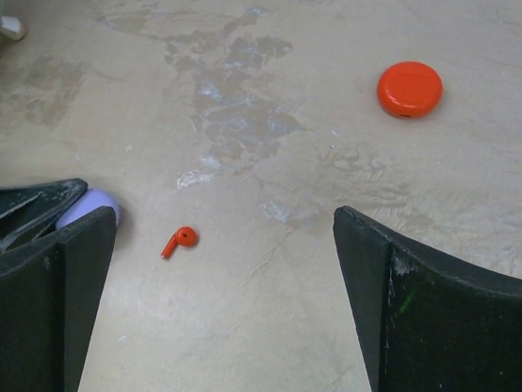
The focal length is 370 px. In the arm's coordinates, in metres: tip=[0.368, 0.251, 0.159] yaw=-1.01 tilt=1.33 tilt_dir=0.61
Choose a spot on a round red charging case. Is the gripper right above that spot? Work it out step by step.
Round red charging case: at (408, 89)
Going straight down, the gripper lands at: (264, 276)
Error right in the image ≈ 0.124 m
Error up in the image ≈ 0.136 m
Image right, in the arm's axes = (cos(yaw), sin(yaw)) = (cos(-1.01), sin(-1.01)) = (0.532, -0.847)
Image up, in the arm's axes = (-sin(yaw), cos(yaw)) = (0.847, 0.532)
Move = error right × image right + error up × image up = 0.124 × (0.532, -0.847) + 0.136 × (0.847, 0.532) = (0.181, -0.033) m
Target = tip + move = (0.368, 0.251) + (0.181, -0.033) = (0.549, 0.218) m
Length of the move = √(0.181² + (-0.033)²) = 0.184 m
Lined up (within 0.02 m)? 0.184 ≥ 0.02, so no
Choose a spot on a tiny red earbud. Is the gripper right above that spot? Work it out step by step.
Tiny red earbud: at (180, 239)
Going straight down, the gripper lands at: (264, 276)
Error right in the image ≈ -0.064 m
Error up in the image ≈ 0.028 m
Image right, in the arm's axes = (cos(yaw), sin(yaw)) = (cos(-1.01), sin(-1.01)) = (0.532, -0.847)
Image up, in the arm's axes = (-sin(yaw), cos(yaw)) = (0.847, 0.532)
Move = error right × image right + error up × image up = -0.064 × (0.532, -0.847) + 0.028 × (0.847, 0.532) = (-0.010, 0.069) m
Target = tip + move = (0.368, 0.251) + (-0.010, 0.069) = (0.358, 0.320) m
Length of the move = √((-0.010)² + 0.069²) = 0.070 m
Lined up (within 0.02 m)? 0.070 ≥ 0.02, so no
